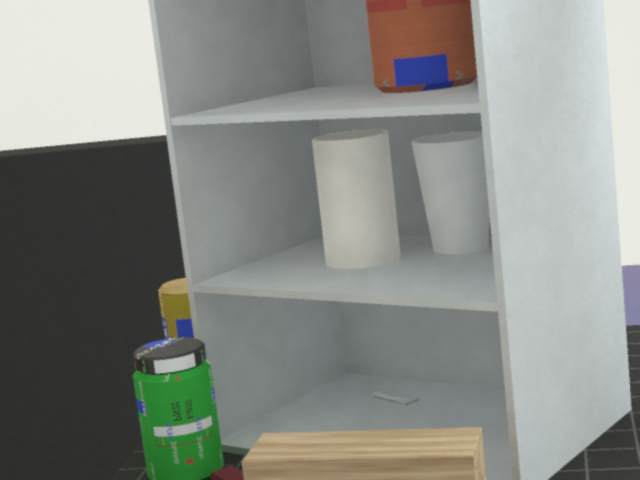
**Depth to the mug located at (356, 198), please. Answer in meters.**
About 1.071m.

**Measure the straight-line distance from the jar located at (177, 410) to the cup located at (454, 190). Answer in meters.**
About 0.300m.

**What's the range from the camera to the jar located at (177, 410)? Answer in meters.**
About 1.026m.

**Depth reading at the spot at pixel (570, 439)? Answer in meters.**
About 1.006m.

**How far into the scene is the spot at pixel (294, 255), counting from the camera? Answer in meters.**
About 1.169m.

